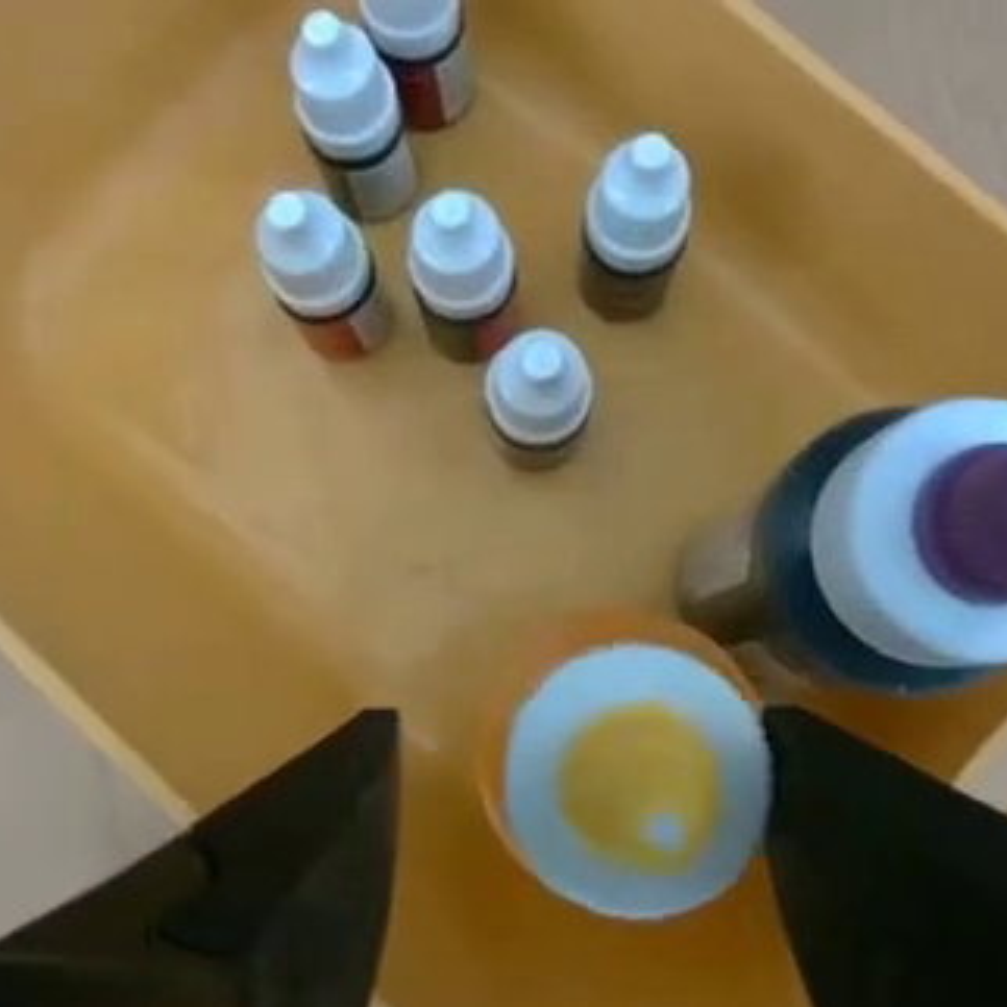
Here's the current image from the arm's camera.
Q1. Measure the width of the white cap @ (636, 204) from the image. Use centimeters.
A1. 1.6

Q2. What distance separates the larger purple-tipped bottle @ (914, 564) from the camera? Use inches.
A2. 4.0

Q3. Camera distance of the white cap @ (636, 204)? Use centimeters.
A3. 16.4

